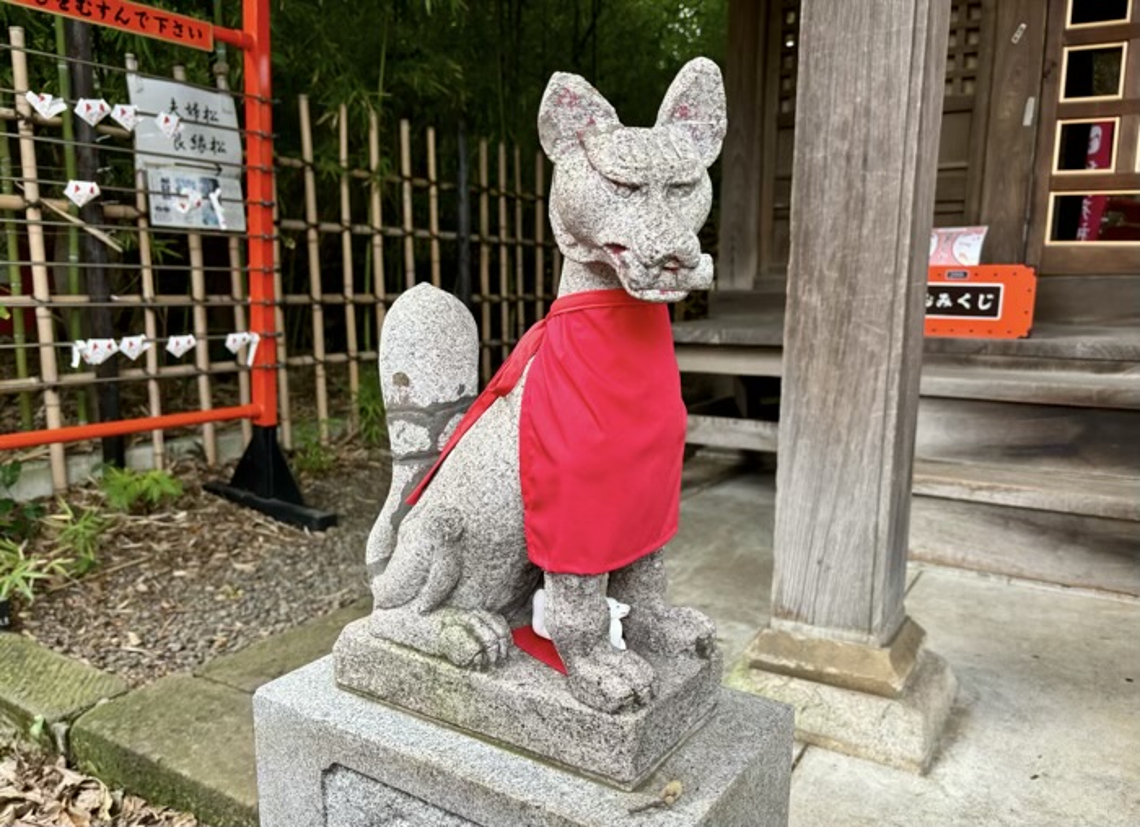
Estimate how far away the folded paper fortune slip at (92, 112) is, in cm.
302.3
